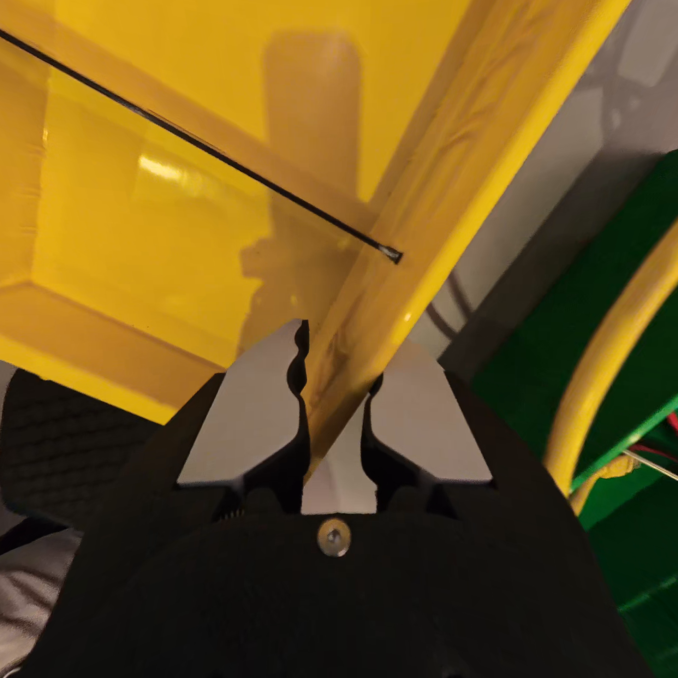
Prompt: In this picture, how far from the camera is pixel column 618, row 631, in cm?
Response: 4.3 cm

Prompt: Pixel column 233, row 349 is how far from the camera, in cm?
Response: 20.1 cm

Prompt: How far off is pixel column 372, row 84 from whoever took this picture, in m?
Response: 0.142 m

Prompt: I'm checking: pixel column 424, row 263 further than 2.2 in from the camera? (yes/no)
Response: yes

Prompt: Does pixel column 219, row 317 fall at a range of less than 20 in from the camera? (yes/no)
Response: yes

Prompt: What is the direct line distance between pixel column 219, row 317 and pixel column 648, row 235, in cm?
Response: 23.6 cm

